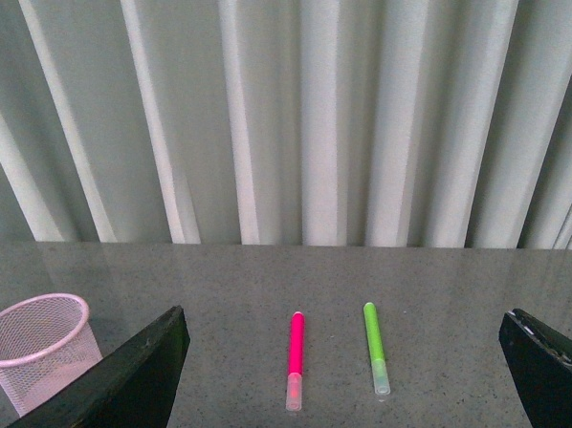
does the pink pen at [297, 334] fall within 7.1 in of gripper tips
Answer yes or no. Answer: No
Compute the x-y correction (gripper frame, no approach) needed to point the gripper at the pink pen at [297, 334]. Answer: Left: 0.8 in; down: 10.3 in
